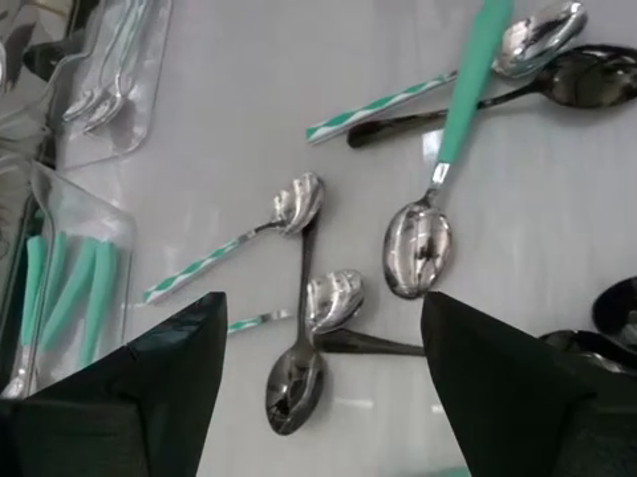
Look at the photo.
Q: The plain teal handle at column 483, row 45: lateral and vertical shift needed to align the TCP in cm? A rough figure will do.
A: 11 centimeters right, then 8 centimeters up
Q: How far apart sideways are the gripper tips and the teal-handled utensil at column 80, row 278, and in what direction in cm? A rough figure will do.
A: 19 centimeters left
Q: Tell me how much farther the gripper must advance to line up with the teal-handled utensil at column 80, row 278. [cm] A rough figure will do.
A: Approx. 26 centimeters
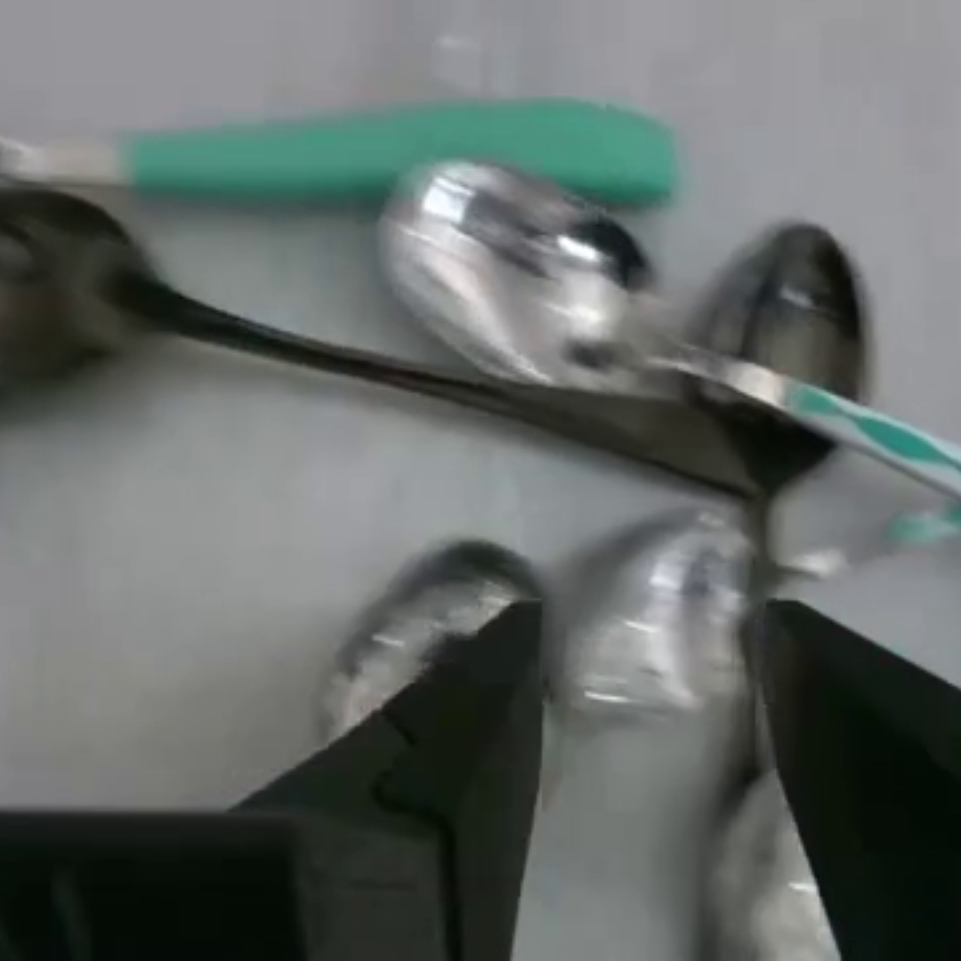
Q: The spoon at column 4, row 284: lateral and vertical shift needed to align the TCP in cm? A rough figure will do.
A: 10 centimeters left, then 4 centimeters up
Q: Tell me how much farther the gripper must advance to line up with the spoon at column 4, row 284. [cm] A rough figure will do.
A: Approx. 4 centimeters
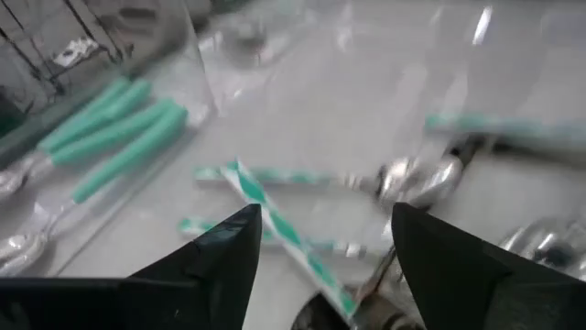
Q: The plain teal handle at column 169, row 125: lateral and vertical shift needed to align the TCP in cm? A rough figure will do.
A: 12 centimeters left, then 0 centimeters up
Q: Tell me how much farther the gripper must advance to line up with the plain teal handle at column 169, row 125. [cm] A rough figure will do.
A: Approx. 16 centimeters
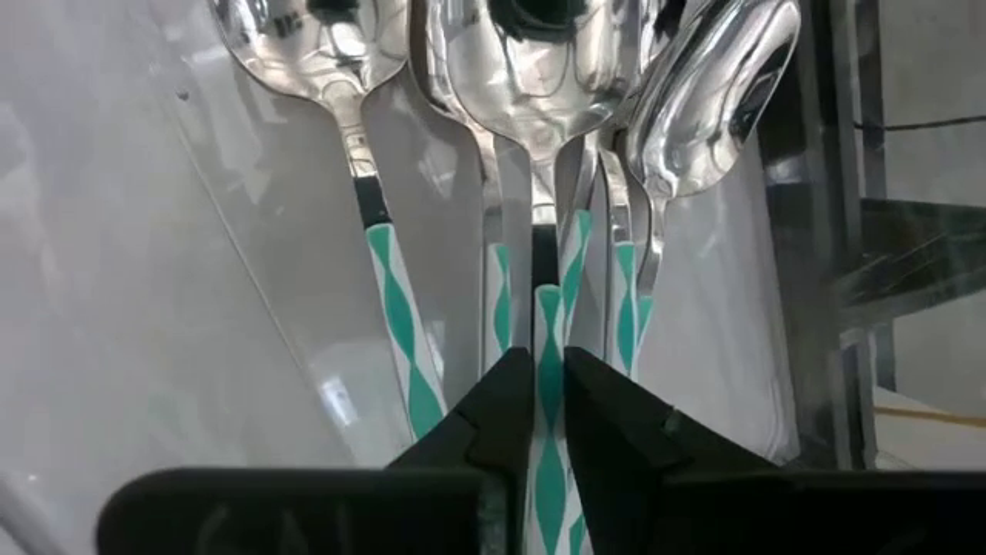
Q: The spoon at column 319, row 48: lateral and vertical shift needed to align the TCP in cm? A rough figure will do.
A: 5 centimeters left, then 6 centimeters up
